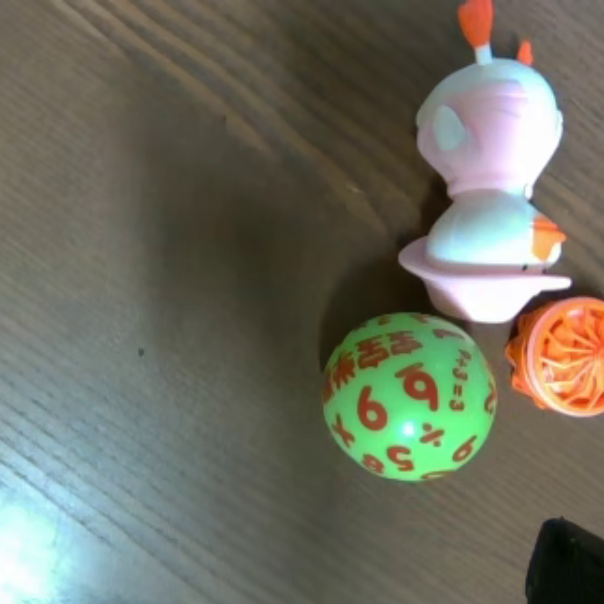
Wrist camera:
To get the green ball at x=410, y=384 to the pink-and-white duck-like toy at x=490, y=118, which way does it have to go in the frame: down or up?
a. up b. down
a

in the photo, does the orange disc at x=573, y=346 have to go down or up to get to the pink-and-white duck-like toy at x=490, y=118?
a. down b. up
b

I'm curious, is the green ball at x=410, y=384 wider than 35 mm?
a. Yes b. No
a

